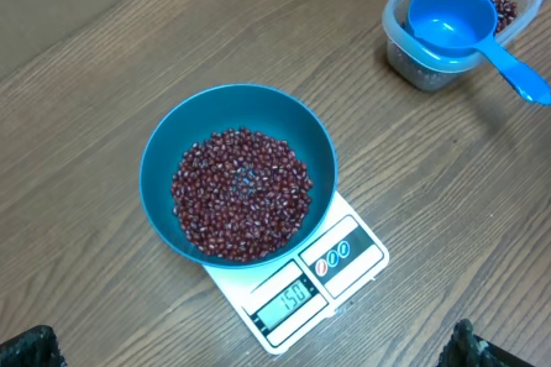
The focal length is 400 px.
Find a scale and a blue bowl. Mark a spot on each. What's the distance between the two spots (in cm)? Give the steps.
Scale: pixel (287, 293), depth ≈ 38.7 cm
Blue bowl: pixel (253, 106), depth ≈ 38.5 cm
Difference across the image ≈ 18.2 cm
Depth difference = 38.7 - 38.5 = 0.2 cm
Straight-line distance = √(difference across the image² + depth difference²) = √(18.2² + 0.2²) = 18.2 cm
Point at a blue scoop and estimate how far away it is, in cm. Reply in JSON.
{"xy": [451, 15], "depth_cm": 44.6}
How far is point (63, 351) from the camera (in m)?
0.40
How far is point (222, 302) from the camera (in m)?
0.41
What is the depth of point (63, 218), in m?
0.45
